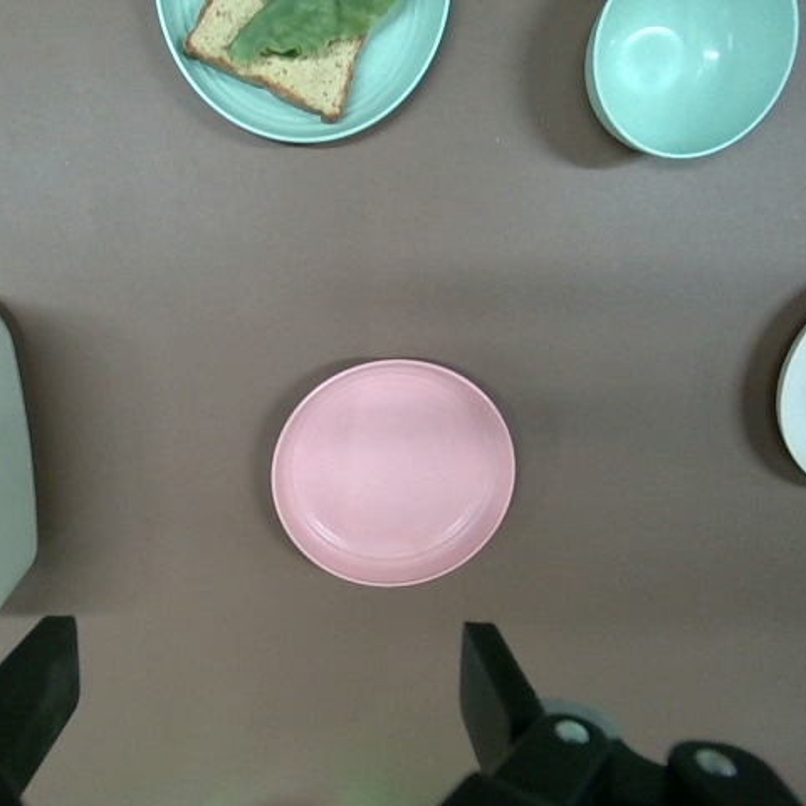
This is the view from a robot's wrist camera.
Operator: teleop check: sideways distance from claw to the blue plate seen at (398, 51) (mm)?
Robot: Right by 70 mm.
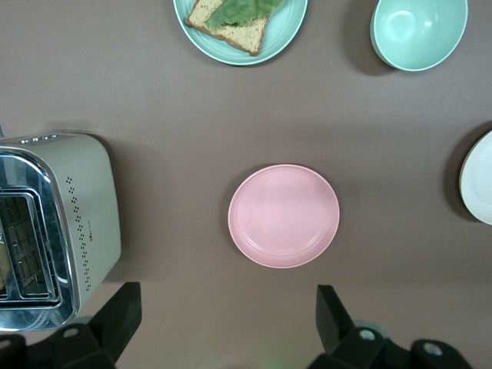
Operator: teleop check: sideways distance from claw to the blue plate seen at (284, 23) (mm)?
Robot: Right by 66 mm.
